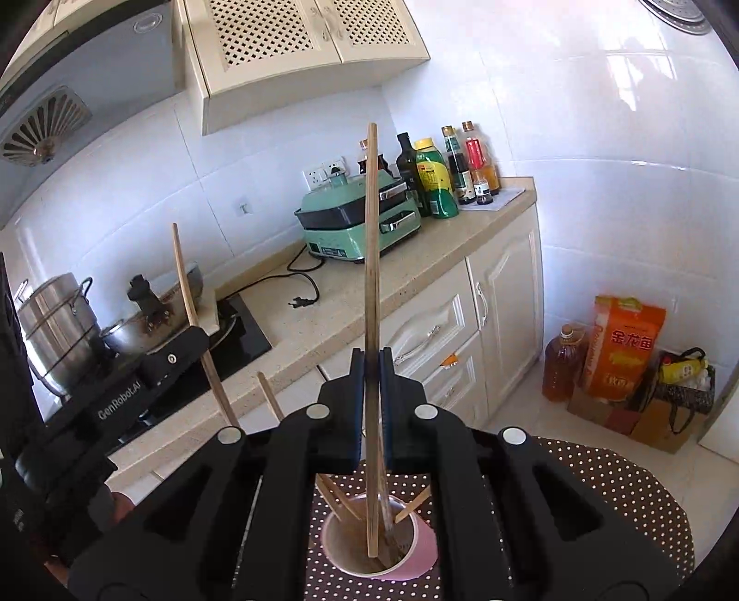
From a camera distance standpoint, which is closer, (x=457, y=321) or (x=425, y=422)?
(x=425, y=422)

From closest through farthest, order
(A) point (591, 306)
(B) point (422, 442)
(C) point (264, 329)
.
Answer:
(B) point (422, 442), (C) point (264, 329), (A) point (591, 306)

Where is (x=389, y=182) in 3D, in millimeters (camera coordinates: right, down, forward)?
(45, -250, 655)

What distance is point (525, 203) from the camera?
2.495 ft

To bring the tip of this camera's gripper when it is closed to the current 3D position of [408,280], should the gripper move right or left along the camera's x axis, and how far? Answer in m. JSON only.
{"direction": "right", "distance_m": 0.074}

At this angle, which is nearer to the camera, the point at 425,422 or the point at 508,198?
the point at 425,422

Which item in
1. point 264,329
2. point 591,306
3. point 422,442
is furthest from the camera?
point 591,306

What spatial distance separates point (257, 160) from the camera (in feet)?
2.882

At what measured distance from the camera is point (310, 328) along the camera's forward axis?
1.745 feet

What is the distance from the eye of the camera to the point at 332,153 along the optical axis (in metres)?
1.030

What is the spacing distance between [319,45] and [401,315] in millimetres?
793

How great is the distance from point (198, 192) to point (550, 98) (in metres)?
1.117

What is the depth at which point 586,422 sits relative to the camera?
777mm

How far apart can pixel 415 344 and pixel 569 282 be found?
0.611 metres

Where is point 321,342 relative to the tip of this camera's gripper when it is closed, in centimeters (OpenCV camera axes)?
(-8.8, 6.1, 35.8)

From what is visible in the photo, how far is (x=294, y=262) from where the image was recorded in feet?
3.035

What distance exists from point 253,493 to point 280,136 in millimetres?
1078

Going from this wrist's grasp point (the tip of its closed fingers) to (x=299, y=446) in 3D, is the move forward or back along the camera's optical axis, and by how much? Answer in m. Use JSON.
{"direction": "back", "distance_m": 0.065}

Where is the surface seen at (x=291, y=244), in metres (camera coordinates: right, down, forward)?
(-0.288, -0.151, 0.998)

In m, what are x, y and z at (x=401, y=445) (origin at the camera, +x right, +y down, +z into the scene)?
(0.008, 0.044, 0.070)

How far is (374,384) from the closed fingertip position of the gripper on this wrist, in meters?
0.011

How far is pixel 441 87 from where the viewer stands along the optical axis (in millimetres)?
796

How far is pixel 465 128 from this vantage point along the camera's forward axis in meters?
0.791

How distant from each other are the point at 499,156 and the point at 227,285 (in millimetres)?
1000

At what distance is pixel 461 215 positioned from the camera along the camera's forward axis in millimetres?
791

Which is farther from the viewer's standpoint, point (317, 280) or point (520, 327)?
point (520, 327)

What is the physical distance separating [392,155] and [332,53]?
583 millimetres
